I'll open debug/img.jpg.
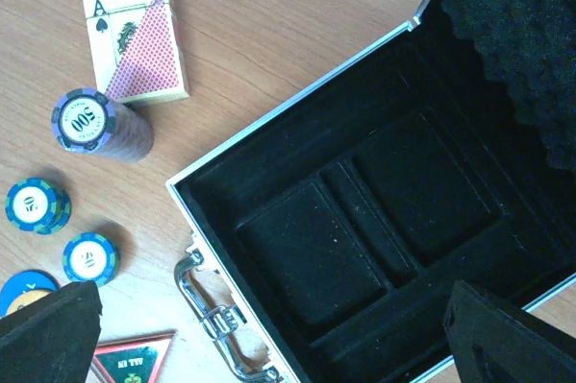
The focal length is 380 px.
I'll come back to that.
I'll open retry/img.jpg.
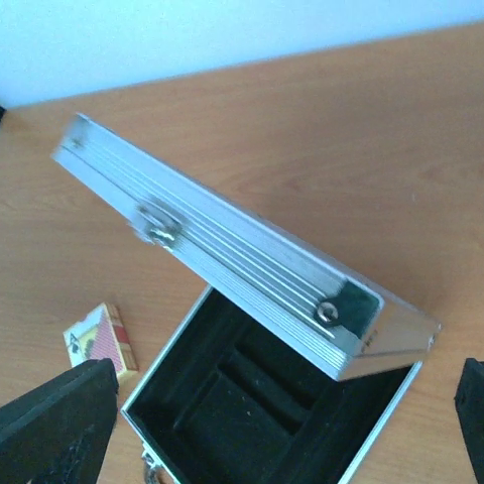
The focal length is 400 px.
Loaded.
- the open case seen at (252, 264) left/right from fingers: left by 13 mm
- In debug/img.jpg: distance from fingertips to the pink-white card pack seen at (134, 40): 247 mm
